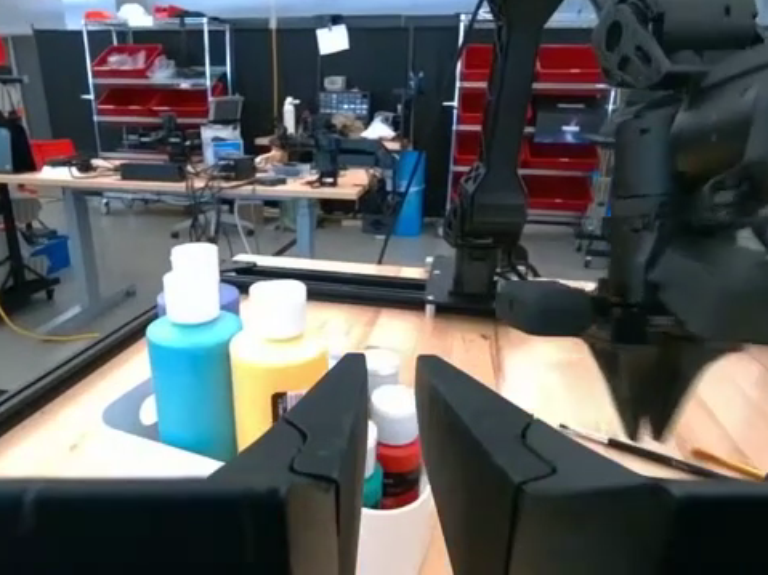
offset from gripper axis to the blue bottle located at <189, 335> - 88mm left / 54mm down
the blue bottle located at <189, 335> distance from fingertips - 173mm
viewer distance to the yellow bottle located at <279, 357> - 240mm
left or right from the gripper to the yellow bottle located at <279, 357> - Left
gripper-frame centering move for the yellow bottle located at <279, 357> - 41mm left / 56mm down
